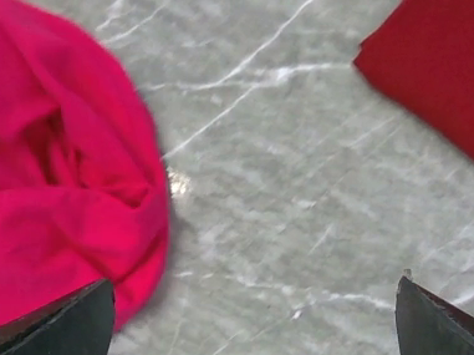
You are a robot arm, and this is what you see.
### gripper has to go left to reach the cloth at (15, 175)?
Yes.

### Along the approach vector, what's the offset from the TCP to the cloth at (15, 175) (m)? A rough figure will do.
0.14 meters.

